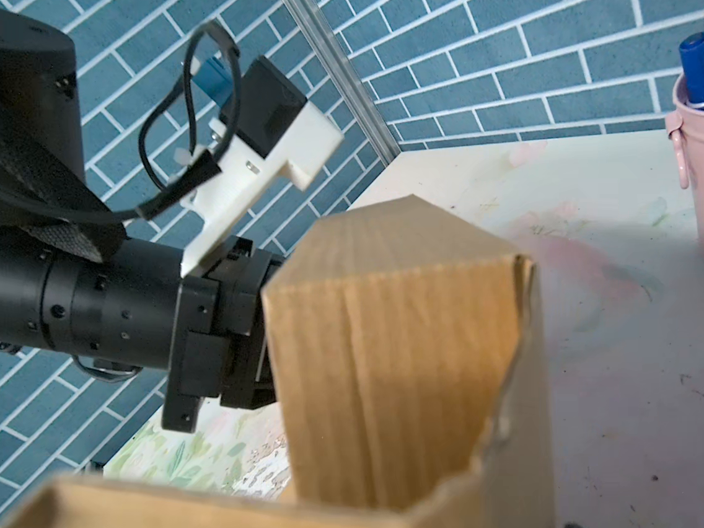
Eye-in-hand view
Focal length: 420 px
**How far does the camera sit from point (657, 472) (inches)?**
8.3

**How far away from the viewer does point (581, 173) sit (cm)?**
44.2

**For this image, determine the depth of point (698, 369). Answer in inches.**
9.3

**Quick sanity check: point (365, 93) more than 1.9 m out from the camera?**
no

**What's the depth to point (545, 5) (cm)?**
44.3

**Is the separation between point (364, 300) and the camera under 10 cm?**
yes

